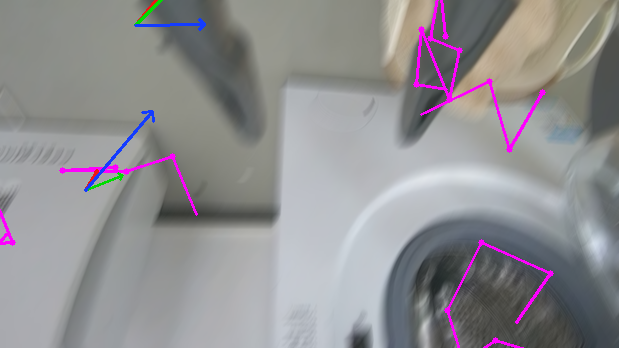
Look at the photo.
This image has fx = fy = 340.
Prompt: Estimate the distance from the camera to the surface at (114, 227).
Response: 25.8 in.

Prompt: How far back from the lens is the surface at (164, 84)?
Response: 27.0 in.

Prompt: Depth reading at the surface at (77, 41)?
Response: 23.8 in.

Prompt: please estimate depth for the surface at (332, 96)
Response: 24.8 in.

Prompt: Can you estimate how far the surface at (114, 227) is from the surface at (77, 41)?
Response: 13.4 in.

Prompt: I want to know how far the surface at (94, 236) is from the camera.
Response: 23.8 in.

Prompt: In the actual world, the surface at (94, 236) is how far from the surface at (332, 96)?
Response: 18.9 in.

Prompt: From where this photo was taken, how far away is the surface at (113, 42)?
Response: 24.0 in.

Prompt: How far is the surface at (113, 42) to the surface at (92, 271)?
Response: 15.6 in.

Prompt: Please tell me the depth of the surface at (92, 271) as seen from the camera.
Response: 23.5 in.

